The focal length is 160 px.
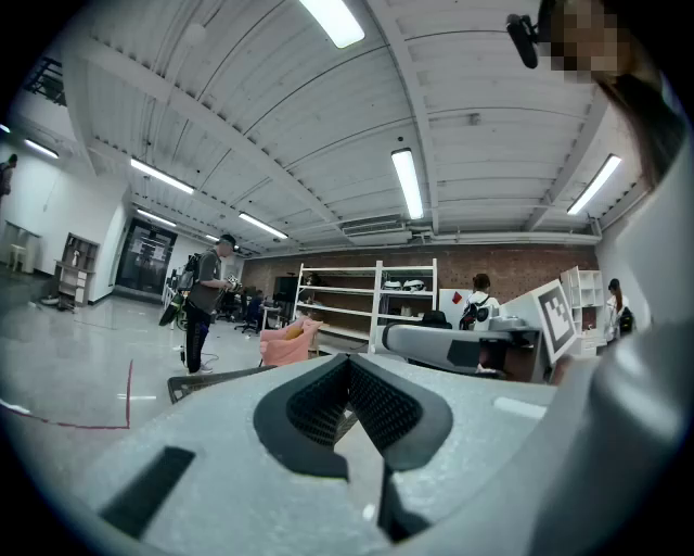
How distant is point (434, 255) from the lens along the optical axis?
11.025 ft

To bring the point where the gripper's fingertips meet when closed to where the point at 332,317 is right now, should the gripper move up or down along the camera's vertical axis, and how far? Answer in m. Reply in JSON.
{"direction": "down", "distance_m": 1.046}

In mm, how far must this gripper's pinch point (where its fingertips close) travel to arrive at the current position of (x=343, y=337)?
4181

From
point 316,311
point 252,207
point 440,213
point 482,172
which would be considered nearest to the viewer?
point 482,172

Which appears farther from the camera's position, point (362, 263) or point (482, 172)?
point (362, 263)

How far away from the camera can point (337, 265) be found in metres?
4.482

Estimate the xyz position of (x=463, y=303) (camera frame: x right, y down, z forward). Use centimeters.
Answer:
(191.7, 47.2, 234.9)

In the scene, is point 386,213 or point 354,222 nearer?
point 386,213

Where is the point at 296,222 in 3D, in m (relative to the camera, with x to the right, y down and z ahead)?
(-1.272, -1.328, 3.900)

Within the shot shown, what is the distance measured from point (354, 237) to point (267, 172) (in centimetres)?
221.4

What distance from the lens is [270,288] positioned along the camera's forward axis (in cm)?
555.5

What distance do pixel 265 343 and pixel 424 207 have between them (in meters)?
3.322

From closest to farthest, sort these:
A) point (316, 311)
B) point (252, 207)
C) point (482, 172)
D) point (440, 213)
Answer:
point (482, 172)
point (440, 213)
point (252, 207)
point (316, 311)

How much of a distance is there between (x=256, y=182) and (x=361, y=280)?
10.166ft

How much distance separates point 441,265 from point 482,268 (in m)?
0.860

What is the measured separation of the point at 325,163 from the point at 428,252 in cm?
275.7

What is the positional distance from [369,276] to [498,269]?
2.883 meters

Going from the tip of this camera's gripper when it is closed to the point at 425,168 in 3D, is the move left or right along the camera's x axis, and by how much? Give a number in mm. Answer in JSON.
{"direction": "right", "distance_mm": 1075}

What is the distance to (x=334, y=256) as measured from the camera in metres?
4.641

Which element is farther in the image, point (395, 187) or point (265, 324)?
point (265, 324)

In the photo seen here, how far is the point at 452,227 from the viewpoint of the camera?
3.162 m

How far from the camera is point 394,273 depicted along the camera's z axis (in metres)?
3.318

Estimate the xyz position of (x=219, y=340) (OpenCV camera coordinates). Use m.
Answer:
(-2.763, 1.420, 2.876)

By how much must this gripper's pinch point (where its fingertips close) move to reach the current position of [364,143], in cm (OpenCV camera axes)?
(20.9, -167.6, 159.3)

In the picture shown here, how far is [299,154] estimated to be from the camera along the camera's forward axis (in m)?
1.934

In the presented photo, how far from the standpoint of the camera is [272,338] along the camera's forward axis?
85.72 inches

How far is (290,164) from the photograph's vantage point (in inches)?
83.23
